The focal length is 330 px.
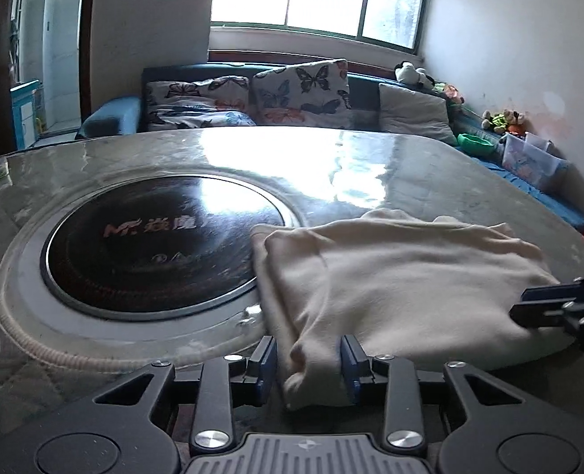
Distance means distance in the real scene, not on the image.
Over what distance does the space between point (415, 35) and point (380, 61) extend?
0.61 metres

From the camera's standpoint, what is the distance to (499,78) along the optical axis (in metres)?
2.06

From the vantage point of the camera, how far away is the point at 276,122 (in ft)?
6.41

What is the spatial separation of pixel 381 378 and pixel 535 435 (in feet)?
0.20

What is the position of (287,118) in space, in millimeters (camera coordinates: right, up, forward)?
(-31, 732, 1963)

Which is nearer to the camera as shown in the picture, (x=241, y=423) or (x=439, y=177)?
(x=241, y=423)

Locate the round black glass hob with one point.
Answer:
[160, 245]

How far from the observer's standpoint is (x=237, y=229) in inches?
12.09

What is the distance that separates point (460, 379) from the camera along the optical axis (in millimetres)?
82

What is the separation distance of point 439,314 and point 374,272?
54 mm

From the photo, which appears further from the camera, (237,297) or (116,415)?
(237,297)

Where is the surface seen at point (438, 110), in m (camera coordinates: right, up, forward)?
(1.108, 1.000, 2.243)

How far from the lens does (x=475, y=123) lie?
220.5 cm

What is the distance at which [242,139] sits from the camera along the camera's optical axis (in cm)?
54.6

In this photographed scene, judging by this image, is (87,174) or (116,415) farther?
(87,174)

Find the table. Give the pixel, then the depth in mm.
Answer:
(396, 161), 530 mm

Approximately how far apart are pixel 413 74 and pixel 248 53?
4.206 feet

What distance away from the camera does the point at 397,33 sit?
281.2cm

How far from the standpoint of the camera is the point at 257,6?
238.8cm
